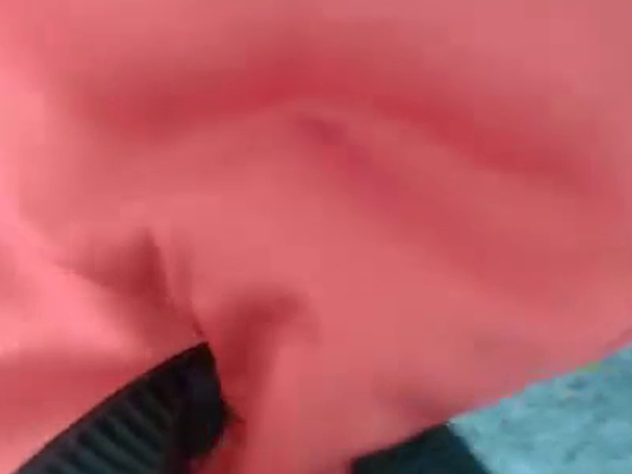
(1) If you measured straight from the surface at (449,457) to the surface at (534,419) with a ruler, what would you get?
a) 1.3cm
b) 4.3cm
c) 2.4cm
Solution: c) 2.4cm
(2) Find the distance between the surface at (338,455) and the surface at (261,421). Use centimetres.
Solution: 1.3cm.
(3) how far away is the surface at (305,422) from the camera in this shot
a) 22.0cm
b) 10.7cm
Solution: b) 10.7cm
